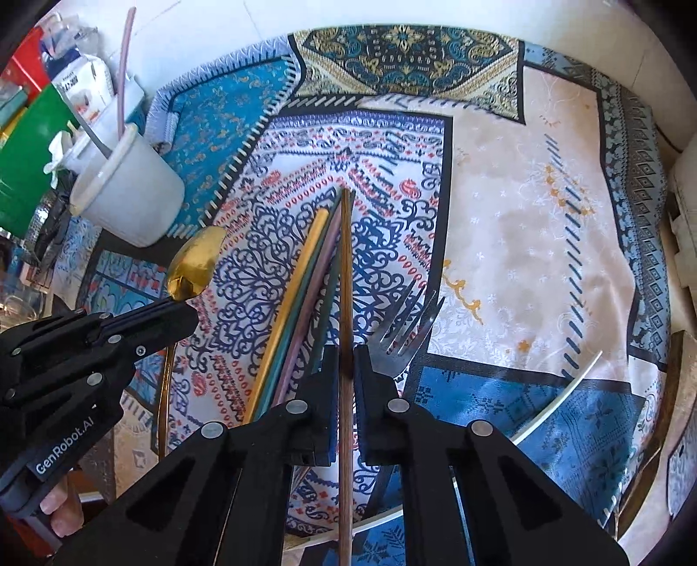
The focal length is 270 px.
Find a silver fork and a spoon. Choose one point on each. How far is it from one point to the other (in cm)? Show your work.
Silver fork: pixel (388, 360), depth ≈ 13.6 cm
Spoon: pixel (190, 272), depth ≈ 12.1 cm
Difference in the image plane ≈ 11.1 cm
Depth difference = 13.6 − 12.1 = 1.5 cm
Distance = √(difference in the image plane² + depth difference²) = √(11.1² + 1.5²) = 11.2 cm
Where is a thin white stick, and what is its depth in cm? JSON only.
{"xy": [536, 421], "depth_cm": 10.5}
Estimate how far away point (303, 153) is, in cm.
19.7
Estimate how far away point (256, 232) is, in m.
0.18
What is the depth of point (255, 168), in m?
0.20
